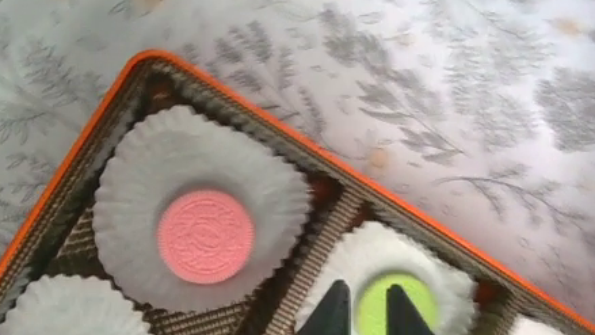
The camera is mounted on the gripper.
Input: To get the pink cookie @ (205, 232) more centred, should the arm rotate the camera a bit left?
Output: Yes
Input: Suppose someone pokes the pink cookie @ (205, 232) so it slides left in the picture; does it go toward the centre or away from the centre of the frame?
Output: Away from the centre
